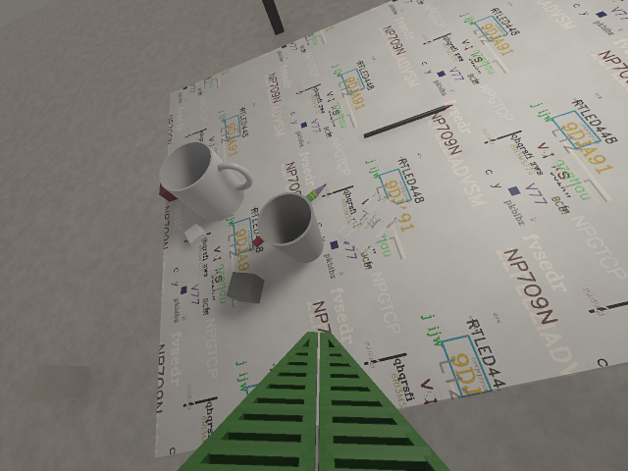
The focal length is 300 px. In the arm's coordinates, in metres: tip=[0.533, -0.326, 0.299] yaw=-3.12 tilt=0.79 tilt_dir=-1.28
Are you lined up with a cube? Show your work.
Cube: pixel (245, 287)
Going straight down, the gripper lands at: (377, 364)
Error right in the picture ~ -0.164 m
Error up in the picture ~ 0.089 m
Picture right, in the arm's axes = (cos(yaw), sin(yaw)) = (cos(-3.12), sin(-3.12)) = (-1.000, -0.022)
Picture up, in the arm's axes = (-sin(yaw), cos(yaw)) = (0.022, -1.000)
Move = error right * picture right + error up * picture up = -0.164 * (-1.000, -0.022) + 0.089 * (0.022, -1.000) = (0.166, -0.085) m
Target = tip + move = (0.533, -0.326) + (0.166, -0.085) = (0.699, -0.411) m
Distance to move = sqrt(0.166**2 + (-0.085)**2) = 0.186 m
Lined up (within 0.02 m)? 0.186 >= 0.02, so no
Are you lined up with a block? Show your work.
Block: pixel (195, 234)
Going straight down, the gripper lands at: (377, 364)
Error right in the picture ~ -0.278 m
Error up in the picture ~ 0.187 m
Picture right, in the arm's axes = (cos(yaw), sin(yaw)) = (cos(-3.12), sin(-3.12)) = (-1.000, -0.022)
Picture up, in the arm's axes = (-sin(yaw), cos(yaw)) = (0.022, -1.000)
Move = error right * picture right + error up * picture up = -0.278 * (-1.000, -0.022) + 0.187 * (0.022, -1.000) = (0.282, -0.181) m
Target = tip + move = (0.533, -0.326) + (0.282, -0.181) = (0.815, -0.507) m
Distance to move = sqrt(0.282**2 + (-0.181)**2) = 0.335 m
Lined up (within 0.02 m)? 0.335 >= 0.02, so no
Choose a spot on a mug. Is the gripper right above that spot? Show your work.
Mug: pixel (211, 188)
Going straight down, the gripper lands at: (377, 364)
Error right in the picture ~ -0.220 m
Error up in the picture ~ 0.229 m
Picture right, in the arm's axes = (cos(yaw), sin(yaw)) = (cos(-3.12), sin(-3.12)) = (-1.000, -0.022)
Picture up, in the arm's axes = (-sin(yaw), cos(yaw)) = (0.022, -1.000)
Move = error right * picture right + error up * picture up = -0.220 * (-1.000, -0.022) + 0.229 * (0.022, -1.000) = (0.225, -0.224) m
Target = tip + move = (0.533, -0.326) + (0.225, -0.224) = (0.758, -0.550) m
Distance to move = sqrt(0.225**2 + (-0.224)**2) = 0.317 m
Lined up (within 0.02 m)? 0.317 >= 0.02, so no
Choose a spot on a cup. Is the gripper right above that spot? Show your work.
Cup: pixel (289, 226)
Going straight down, the gripper lands at: (377, 364)
Error right in the picture ~ -0.108 m
Error up in the picture ~ 0.175 m
Picture right, in the arm's axes = (cos(yaw), sin(yaw)) = (cos(-3.12), sin(-3.12)) = (-1.000, -0.022)
Picture up, in the arm's axes = (-sin(yaw), cos(yaw)) = (0.022, -1.000)
Move = error right * picture right + error up * picture up = -0.108 * (-1.000, -0.022) + 0.175 * (0.022, -1.000) = (0.112, -0.173) m
Target = tip + move = (0.533, -0.326) + (0.112, -0.173) = (0.645, -0.499) m
Distance to move = sqrt(0.112**2 + (-0.173)**2) = 0.206 m
Lined up (within 0.02 m)? 0.206 >= 0.02, so no
